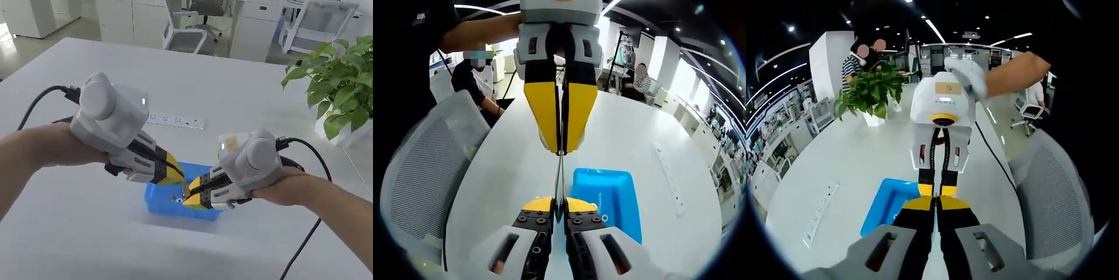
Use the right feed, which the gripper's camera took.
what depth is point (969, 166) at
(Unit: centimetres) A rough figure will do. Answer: Estimated at 37 centimetres.
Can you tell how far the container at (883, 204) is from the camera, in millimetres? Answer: About 261 millimetres.
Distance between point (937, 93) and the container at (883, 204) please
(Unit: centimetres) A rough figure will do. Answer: Roughly 29 centimetres in a straight line.
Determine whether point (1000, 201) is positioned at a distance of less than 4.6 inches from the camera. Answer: nope
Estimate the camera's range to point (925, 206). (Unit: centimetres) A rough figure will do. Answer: About 9 centimetres from the camera.
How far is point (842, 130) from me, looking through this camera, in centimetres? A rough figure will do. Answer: About 63 centimetres.
